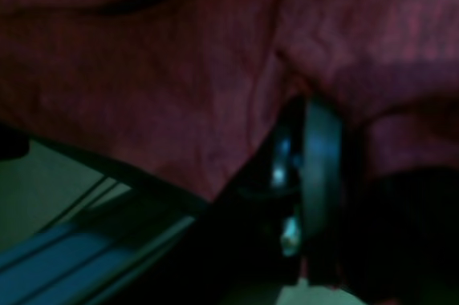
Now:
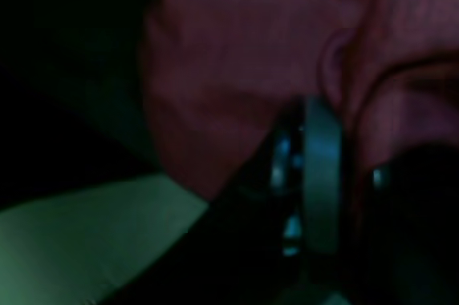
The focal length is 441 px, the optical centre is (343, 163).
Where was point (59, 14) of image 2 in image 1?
out of view
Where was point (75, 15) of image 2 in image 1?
out of view
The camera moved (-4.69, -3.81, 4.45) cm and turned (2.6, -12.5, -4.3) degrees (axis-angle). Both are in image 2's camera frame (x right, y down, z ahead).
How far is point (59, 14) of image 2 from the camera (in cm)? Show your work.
Same point in image 1: out of view, so can't triangulate
Depth ≈ 27.1 cm
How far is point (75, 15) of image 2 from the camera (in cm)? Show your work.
Same point in image 1: out of view, so can't triangulate
Depth ≈ 26.3 cm
